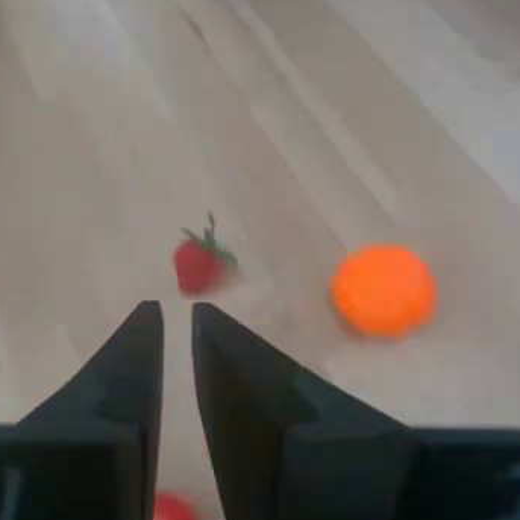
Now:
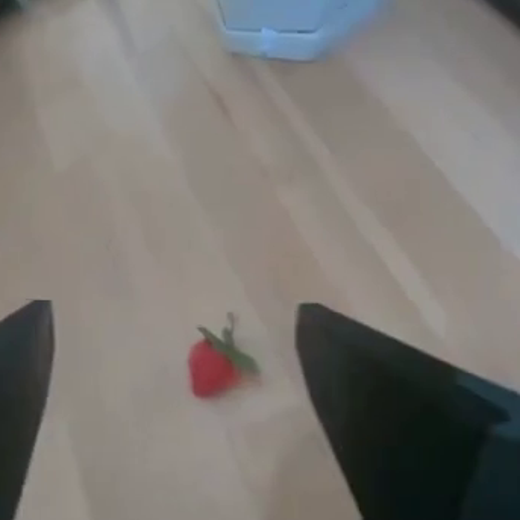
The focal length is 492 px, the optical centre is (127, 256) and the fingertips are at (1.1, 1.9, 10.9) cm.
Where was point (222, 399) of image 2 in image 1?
[207, 293]
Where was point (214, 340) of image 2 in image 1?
[196, 240]
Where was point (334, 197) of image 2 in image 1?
[302, 108]
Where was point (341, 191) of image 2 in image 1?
[308, 102]
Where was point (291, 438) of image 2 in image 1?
[271, 320]
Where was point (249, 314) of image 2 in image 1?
[230, 221]
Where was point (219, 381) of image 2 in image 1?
[202, 275]
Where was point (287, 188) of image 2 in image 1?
[259, 104]
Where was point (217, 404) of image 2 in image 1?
[203, 297]
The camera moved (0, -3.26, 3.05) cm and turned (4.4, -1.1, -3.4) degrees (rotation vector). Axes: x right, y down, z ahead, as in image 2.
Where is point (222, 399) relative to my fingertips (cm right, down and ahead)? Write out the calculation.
Match in image 1: (207, 293)
Lens distortion: small
With the camera's turn undone = (207, 293) rotated by (-4.4, 1.1, 3.4) degrees = (214, 337)
Shift in y = 337 - 399 = -62 px
Pixels from centre = 337 - 256 = 81 px
Depth = (focal length * move down - pixels from centre * move ahead) / shift = (492 * (-3.26) - 81 * 3.05) / (-62) = (-1603.92 - 247.05) / (-62) = -1850.97 / (-62) = 29.9 cm
Right of the camera = (x - centre x) * depth / focal length = (222 - 127) * 29.9 / 492 = 5.8 cm
Down from the camera = (y - centre y) * depth / focal length = (399 - 256) * 29.9 / 492 = 8.7 cm
Offset = (right, down, depth) - fingertips = (5.8, 8.7, 29.9) - (1.1, 1.9, 10.9) = (4.7, 6.8, 19.0) cm
Between the fingers? no
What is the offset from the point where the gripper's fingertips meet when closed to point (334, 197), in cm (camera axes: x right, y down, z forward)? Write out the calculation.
Match in image 1: (302, 108)
Lens distortion: small
With the camera's turn undone = (302, 108) rotated by (-4.4, 1.1, 3.4) degrees = (317, 158)
Shift in y = 158 - 197 = -39 px
Pixels from centre = 158 - 256 = -98 px
Depth = (focal length * move down - pixels from centre * move ahead) / shift = (492 * (-3.26) - (-98) * 3.05) / (-39) = (-1603.92 - (-298.9)) / (-39) = -1305.02 / (-39) = 33.5 cm
Right of the camera = (x - centre x) * depth / focal length = (334 - 127) * 33.5 / 492 = 14.1 cm
Down from the camera = (y - centre y) * depth / focal length = (197 - 256) * 33.5 / 492 = -4.0 cm
Offset = (right, down, depth) - fingertips = (14.1, -4.0, 33.5) - (1.1, 1.9, 10.9) = (13.0, -5.9, 22.6) cm
Between the fingers? no
